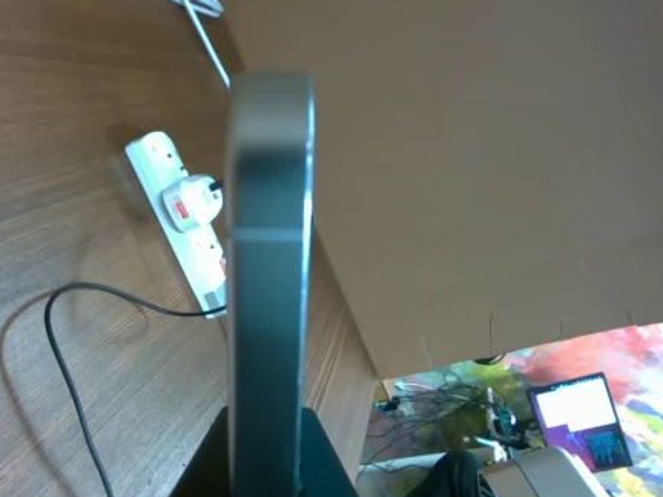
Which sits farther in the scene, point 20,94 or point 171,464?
point 171,464

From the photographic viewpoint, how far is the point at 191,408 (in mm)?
461

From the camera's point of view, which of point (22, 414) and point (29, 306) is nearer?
point (22, 414)

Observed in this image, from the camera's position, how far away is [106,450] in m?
0.358

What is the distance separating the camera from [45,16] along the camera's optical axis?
43.3cm

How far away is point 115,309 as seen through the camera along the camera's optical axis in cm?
41.0

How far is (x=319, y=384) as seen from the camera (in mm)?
741

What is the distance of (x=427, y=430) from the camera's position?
2.407 meters

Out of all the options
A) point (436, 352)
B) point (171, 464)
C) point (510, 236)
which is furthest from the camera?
point (436, 352)

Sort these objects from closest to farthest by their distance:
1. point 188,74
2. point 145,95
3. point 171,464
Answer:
1. point 171,464
2. point 145,95
3. point 188,74

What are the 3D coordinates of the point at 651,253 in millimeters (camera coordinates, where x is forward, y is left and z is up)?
(812, -480, -9)

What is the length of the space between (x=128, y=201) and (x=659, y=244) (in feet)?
2.513

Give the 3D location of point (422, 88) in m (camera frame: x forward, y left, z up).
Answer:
(0.791, -0.137, 0.246)

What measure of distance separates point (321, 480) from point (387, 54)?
0.794 metres

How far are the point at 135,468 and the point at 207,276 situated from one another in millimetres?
202

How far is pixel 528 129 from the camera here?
78.4 centimetres

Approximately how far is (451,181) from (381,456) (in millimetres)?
1882

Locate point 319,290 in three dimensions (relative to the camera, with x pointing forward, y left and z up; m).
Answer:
(0.850, 0.022, -0.072)

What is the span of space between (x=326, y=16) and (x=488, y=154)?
33.1 centimetres

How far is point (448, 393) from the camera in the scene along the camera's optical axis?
2.456 metres

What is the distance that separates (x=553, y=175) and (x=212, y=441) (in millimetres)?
820

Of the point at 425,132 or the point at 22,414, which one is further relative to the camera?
the point at 425,132

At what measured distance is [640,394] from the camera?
7.813ft
